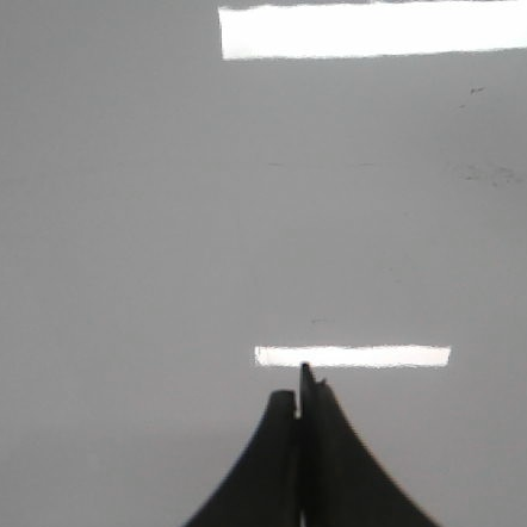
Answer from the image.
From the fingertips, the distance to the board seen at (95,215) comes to 28.0 cm.
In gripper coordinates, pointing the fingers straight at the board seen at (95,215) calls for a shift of 12.5 cm to the left and 2.2 cm down.
